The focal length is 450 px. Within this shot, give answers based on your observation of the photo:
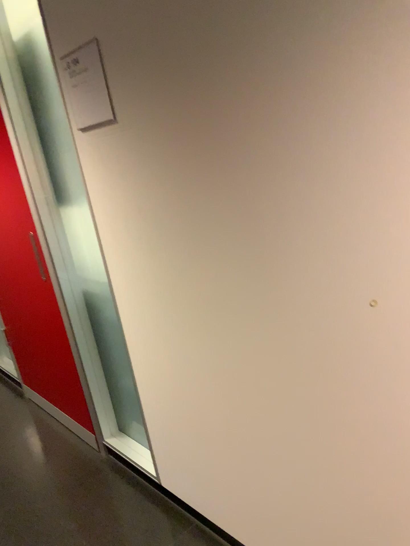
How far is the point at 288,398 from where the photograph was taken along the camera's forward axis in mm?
1123

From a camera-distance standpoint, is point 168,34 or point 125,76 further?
point 125,76

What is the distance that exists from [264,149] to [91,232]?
3.82 ft

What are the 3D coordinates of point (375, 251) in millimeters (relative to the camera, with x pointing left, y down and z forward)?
(-312, -28, 822)

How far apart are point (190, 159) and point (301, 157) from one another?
324 mm

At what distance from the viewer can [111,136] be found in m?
1.34

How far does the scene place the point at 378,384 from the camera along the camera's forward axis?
910 mm

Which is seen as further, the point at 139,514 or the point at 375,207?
the point at 139,514

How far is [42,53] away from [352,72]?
139 centimetres

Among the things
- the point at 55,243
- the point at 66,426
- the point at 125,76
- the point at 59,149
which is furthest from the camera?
the point at 66,426

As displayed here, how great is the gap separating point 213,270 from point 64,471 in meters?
1.56

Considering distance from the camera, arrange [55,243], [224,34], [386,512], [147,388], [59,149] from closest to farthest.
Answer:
1. [224,34]
2. [386,512]
3. [147,388]
4. [59,149]
5. [55,243]

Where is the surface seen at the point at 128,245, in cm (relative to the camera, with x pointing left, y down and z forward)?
(25, -7, 148)

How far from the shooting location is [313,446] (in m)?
1.11

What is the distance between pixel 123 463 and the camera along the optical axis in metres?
2.11

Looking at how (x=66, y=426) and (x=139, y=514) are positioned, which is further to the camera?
(x=66, y=426)

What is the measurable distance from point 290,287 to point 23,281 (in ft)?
6.10

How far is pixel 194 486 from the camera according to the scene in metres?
1.68

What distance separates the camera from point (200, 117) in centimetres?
103

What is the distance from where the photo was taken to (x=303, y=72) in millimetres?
813

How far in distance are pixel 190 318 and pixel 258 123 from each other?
24.5 inches

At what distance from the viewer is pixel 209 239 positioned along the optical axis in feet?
3.76

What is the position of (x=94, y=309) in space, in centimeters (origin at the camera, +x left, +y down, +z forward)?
(50, 19, 206)
